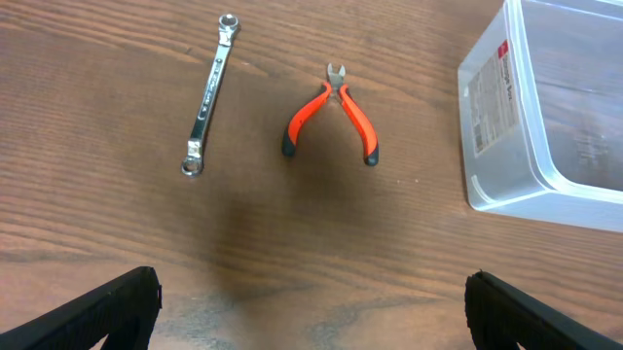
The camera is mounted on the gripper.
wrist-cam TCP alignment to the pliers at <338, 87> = 0.024 meters to the right and 0.014 meters up
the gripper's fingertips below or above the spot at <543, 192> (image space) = below
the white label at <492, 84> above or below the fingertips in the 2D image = above
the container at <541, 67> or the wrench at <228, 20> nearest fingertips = the wrench
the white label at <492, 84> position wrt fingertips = 0.150 meters to the right, 0.025 meters up and 0.200 meters forward
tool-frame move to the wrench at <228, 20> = 0.084 meters to the left, 0.073 meters up and 0.276 meters forward
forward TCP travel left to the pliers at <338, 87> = 0.241 meters
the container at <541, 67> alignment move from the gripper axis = 0.249 meters to the right and 0.028 meters up
